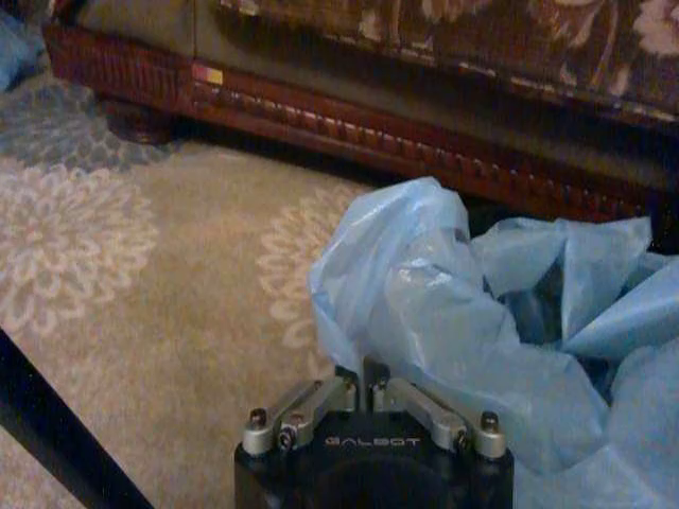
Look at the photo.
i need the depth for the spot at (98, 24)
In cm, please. The spot at (98, 24) is at a depth of 62.0cm.
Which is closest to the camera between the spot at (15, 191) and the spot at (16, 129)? Out of the spot at (15, 191) and the spot at (16, 129), closest to the camera is the spot at (15, 191).
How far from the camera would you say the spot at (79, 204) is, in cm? The camera is separated from the spot at (79, 204) by 58.5cm.
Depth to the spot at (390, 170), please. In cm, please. Looking through the camera, the spot at (390, 170) is about 71.5cm away.
